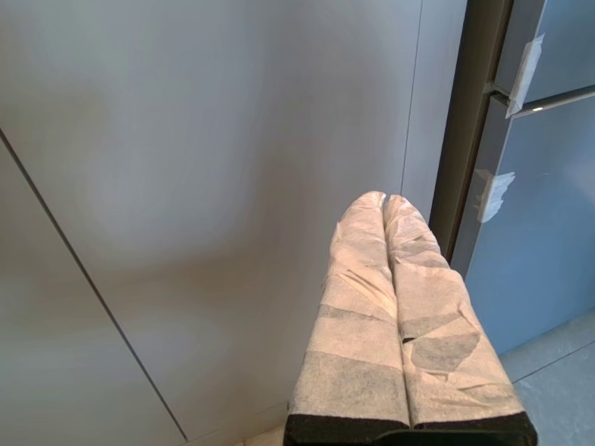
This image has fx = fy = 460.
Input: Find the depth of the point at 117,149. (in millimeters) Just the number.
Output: 495
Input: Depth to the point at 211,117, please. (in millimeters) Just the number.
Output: 514
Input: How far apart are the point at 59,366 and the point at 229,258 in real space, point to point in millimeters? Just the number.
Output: 274
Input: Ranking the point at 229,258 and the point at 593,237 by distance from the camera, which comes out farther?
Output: point at 593,237
